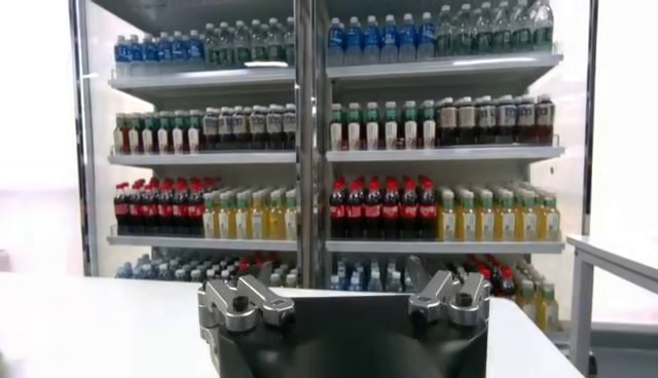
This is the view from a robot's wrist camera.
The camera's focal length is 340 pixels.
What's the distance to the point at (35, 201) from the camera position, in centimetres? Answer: 224cm
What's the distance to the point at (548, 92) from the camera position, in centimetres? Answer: 154cm
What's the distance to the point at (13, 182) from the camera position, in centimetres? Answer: 225cm
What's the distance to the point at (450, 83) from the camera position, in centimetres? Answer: 149cm
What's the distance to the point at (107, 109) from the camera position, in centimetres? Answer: 213cm
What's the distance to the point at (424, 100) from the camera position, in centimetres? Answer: 158cm
